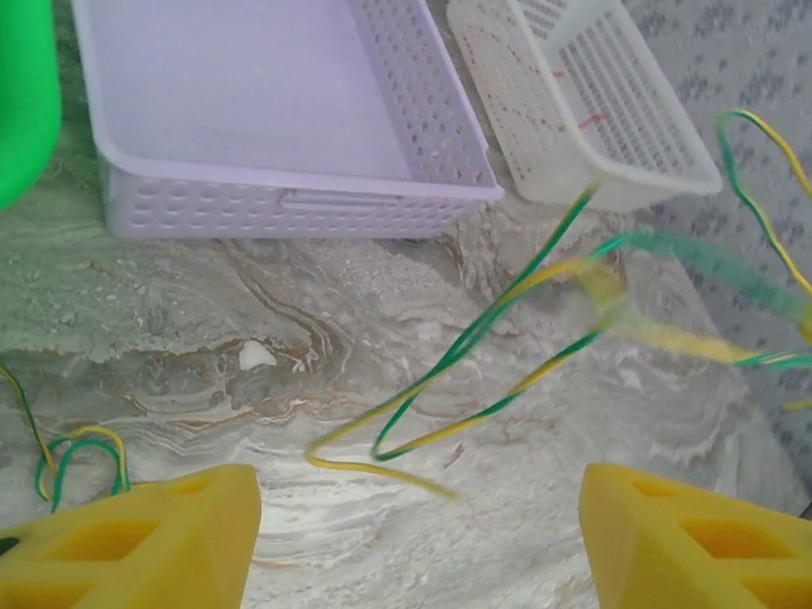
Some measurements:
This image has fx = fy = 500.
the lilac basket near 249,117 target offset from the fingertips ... Left 0.125 m, then up 0.039 m, then forward 0.320 m
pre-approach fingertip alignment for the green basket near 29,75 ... Left 0.153 m, then up 0.070 m
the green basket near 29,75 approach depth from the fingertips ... 0.142 m
